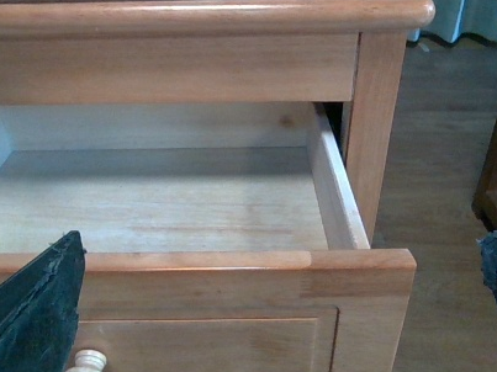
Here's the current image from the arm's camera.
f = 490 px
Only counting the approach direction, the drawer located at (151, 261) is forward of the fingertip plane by 12 centimetres.
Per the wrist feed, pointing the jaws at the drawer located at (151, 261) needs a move down.
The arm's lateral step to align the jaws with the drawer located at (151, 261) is 5 centimetres to the left.
